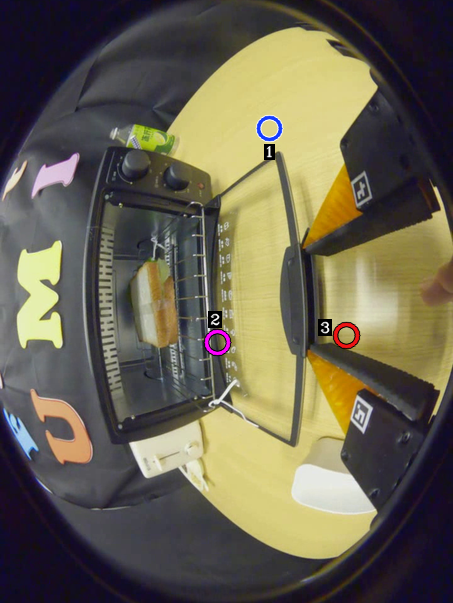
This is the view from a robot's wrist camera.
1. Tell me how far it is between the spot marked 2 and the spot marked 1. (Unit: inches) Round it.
12 in
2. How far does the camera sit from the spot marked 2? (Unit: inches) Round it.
10 in
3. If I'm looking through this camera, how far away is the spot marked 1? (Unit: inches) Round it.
7 in
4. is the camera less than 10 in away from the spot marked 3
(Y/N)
Y
